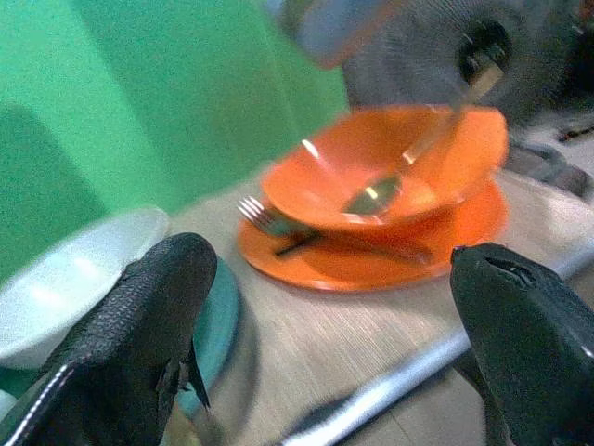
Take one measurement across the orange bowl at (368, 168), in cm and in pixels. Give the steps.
Actual size: about 17.7 cm
Opposite edges: (264, 177), (504, 157)
Apparent size = sqrt((504 - 264)^2 + (177 - 157)^2) = 241 px
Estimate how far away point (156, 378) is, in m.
0.068
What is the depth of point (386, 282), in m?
0.251
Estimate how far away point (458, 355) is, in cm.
21.3
